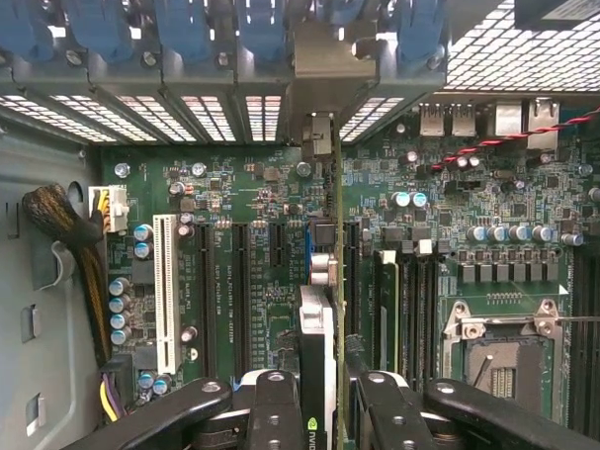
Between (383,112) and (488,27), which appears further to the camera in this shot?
(383,112)

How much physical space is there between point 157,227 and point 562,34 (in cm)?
19.1

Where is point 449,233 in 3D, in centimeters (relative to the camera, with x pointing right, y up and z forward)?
(8.8, -0.5, 23.0)

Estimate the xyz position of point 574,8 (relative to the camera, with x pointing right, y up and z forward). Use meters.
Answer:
(0.062, 0.049, 0.088)

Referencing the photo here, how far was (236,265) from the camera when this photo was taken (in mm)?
219

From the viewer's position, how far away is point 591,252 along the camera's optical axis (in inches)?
9.15

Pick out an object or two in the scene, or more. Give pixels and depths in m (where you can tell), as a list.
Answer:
- gpu (320,321)
- CPU socket (498,361): 0.233 m

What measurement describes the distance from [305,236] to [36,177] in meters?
0.132

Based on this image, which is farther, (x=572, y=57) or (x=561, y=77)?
(x=561, y=77)

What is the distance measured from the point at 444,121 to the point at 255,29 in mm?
148

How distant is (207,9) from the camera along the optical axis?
0.333 ft

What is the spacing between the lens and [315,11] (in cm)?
10.6

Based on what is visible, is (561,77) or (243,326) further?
(243,326)

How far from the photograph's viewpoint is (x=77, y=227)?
6.02 inches

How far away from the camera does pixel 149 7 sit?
0.335 ft

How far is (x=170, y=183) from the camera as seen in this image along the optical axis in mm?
216

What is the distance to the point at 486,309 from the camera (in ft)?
0.765

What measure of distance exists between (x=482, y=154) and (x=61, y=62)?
0.695ft
